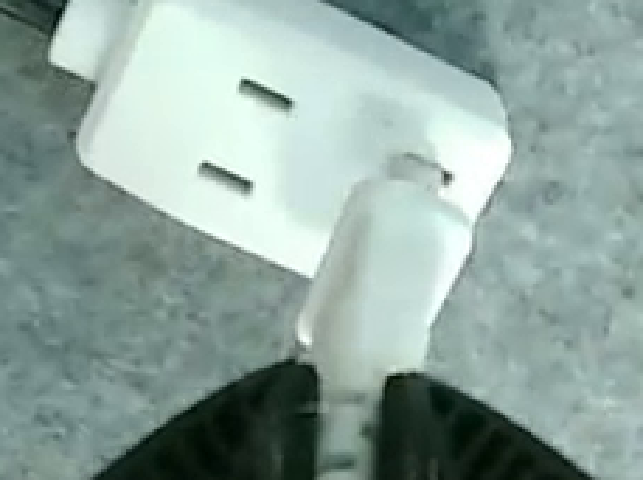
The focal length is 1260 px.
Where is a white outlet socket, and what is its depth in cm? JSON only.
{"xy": [282, 116], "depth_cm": 14.9}
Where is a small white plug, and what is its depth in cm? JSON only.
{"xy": [386, 273], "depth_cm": 13.0}
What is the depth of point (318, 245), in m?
0.156
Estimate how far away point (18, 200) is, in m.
0.173
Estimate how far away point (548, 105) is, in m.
0.166
